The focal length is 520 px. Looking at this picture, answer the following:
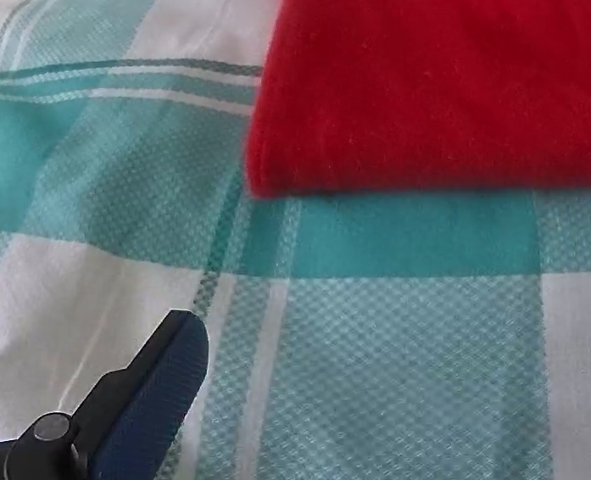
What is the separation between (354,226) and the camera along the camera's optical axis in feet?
0.52

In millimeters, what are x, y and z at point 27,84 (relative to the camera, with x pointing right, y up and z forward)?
(-132, 68, 221)

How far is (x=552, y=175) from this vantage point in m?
0.15

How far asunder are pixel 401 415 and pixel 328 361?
2.4 cm

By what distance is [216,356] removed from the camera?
14.2 cm

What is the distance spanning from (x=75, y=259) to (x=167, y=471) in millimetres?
76

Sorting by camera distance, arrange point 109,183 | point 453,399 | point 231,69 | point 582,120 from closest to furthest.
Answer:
point 453,399 < point 582,120 < point 109,183 < point 231,69

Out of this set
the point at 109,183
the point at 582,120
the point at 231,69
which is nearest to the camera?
the point at 582,120

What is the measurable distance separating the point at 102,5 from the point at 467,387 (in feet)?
0.81

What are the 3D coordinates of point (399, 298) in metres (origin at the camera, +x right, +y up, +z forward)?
(0.028, -0.016, 0.142)

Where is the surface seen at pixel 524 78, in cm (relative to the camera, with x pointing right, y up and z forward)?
(7.5, 5.3, 15.6)

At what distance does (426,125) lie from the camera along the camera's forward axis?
0.505 feet

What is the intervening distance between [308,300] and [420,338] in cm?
3.3

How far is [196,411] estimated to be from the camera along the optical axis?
133 mm

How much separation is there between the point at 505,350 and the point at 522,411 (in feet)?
0.06

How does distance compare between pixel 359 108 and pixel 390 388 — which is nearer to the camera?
pixel 390 388

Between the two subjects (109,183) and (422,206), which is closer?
(422,206)

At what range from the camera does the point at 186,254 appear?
16.3cm

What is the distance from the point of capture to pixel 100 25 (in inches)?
9.33

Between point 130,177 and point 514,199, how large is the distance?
130 mm

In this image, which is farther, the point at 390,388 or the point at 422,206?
the point at 422,206

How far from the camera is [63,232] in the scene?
0.17 metres

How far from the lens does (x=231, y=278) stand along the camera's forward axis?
15.6 centimetres
